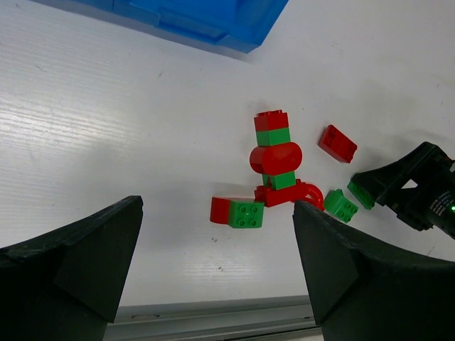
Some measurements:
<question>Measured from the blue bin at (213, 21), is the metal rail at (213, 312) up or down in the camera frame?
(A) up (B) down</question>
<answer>B</answer>
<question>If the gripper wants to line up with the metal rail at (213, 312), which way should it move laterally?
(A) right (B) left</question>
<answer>B</answer>
